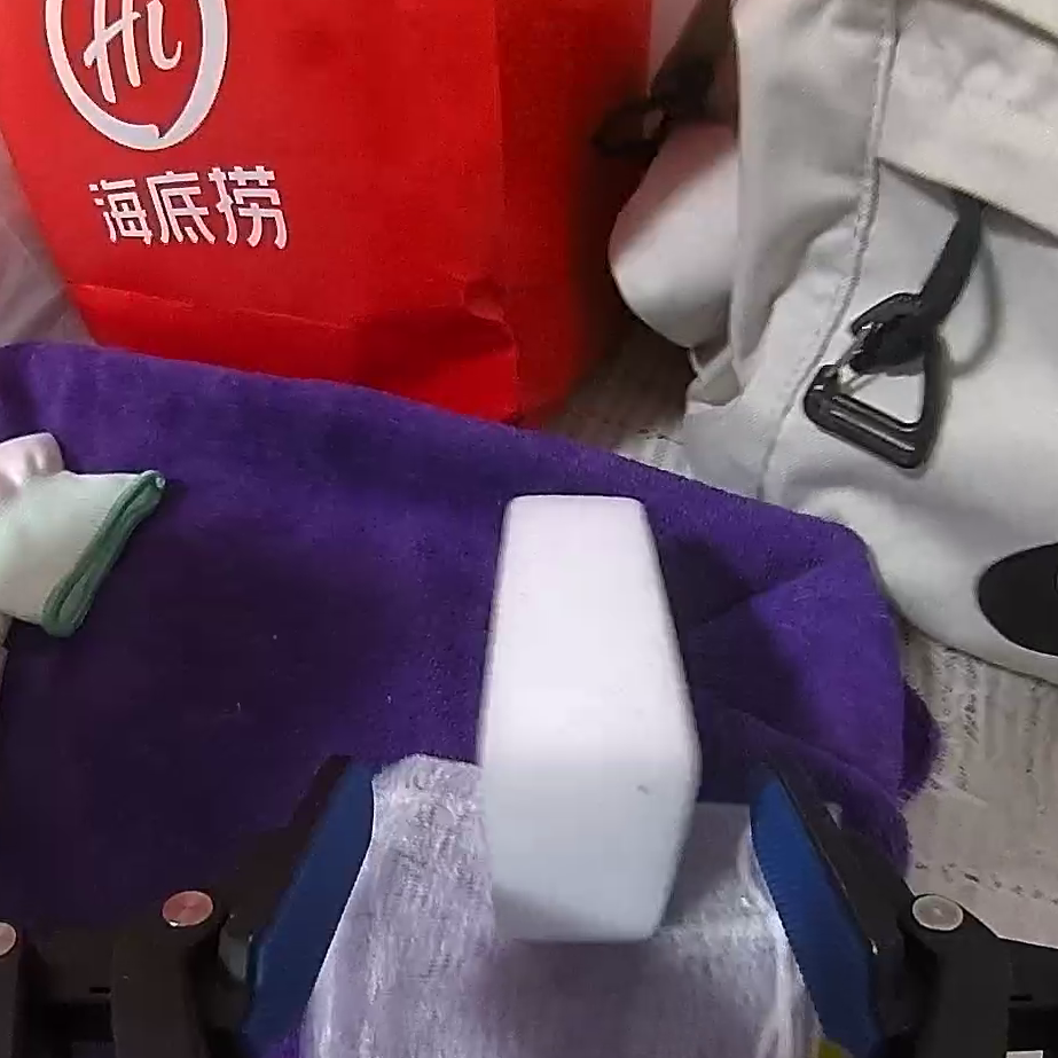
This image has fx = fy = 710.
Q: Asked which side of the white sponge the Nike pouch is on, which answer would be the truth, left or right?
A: Right.
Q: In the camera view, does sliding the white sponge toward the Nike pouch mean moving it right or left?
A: Right.
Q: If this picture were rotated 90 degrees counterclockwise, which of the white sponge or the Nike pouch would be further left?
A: The Nike pouch.
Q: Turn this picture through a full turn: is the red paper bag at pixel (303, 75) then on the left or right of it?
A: Left.
